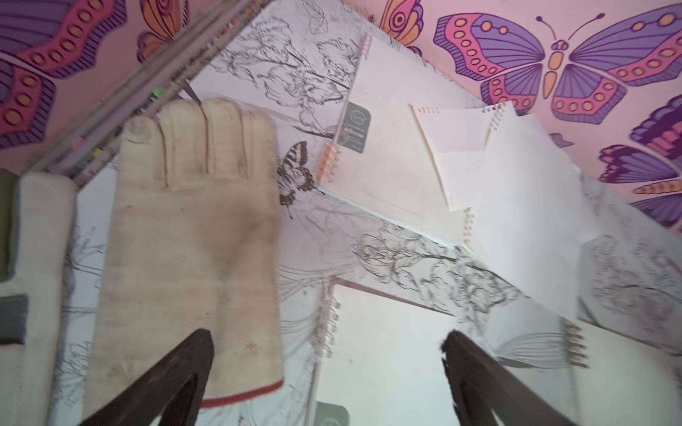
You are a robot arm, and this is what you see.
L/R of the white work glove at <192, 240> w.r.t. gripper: Left.
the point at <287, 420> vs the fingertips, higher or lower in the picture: Lower.
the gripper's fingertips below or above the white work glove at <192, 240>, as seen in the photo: Below.
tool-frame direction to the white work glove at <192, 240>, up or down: Down.
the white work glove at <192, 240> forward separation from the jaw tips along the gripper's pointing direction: 10 centimetres.
